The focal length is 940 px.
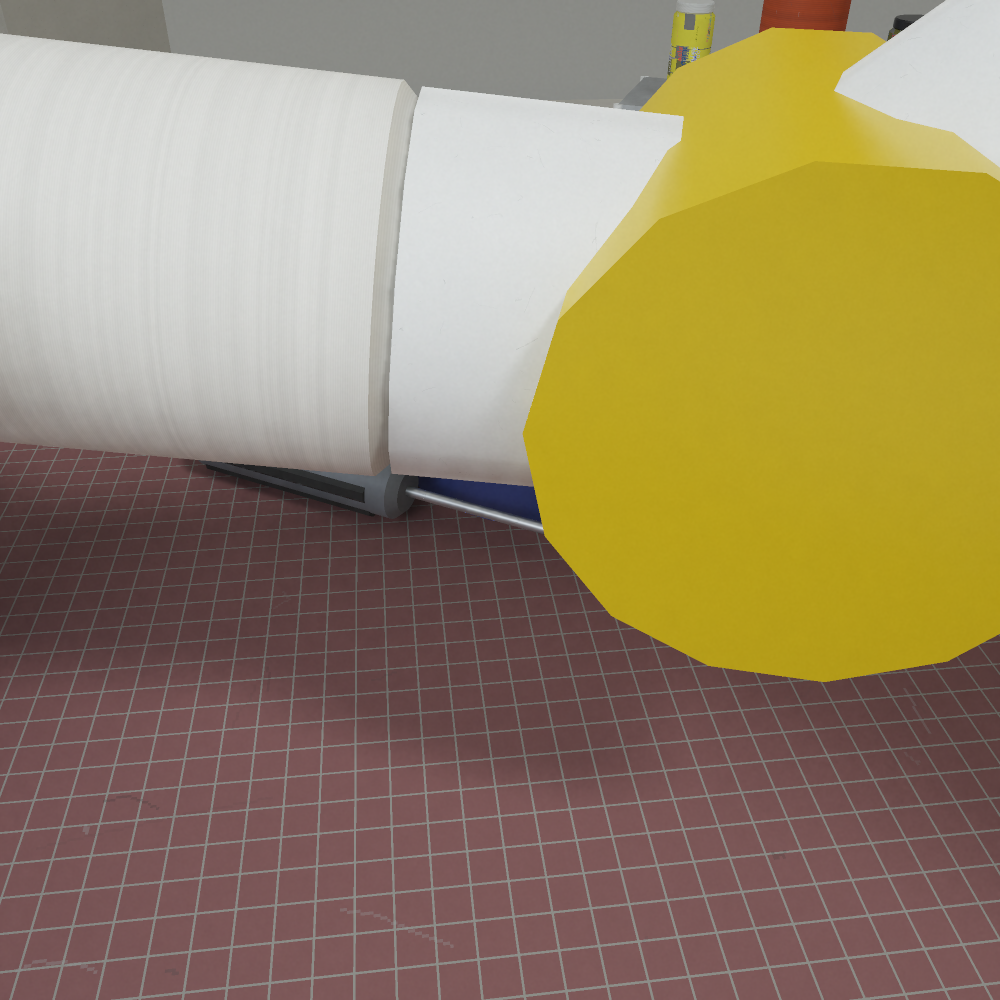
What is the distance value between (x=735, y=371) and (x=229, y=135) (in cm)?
7.9

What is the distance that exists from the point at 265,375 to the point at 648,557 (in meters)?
0.065

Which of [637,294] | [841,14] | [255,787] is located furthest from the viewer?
[841,14]

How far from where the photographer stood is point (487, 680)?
0.247m

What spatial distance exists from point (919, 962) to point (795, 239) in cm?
15.0

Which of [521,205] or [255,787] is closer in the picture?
[521,205]

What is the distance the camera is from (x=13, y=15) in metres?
4.138

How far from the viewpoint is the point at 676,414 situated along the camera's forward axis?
5.20 inches

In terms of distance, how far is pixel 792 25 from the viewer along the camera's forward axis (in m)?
0.304

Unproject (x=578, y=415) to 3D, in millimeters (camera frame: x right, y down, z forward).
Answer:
(11, -12, 135)

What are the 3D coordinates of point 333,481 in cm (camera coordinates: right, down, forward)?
(-5.2, -0.6, 29.6)

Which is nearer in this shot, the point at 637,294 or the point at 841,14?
the point at 637,294

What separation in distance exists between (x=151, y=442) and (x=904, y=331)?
114 millimetres

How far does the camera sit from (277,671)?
0.249 metres

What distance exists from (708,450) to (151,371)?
8.2 cm

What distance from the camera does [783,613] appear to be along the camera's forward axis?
0.149 meters

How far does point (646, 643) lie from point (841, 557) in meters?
0.122

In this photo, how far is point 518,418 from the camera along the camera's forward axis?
145 mm

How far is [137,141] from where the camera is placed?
132 millimetres

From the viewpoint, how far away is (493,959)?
0.186 meters

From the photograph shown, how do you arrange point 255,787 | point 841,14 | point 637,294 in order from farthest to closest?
point 841,14 → point 255,787 → point 637,294

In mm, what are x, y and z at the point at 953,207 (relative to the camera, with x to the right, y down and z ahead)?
(53, -34, 110)
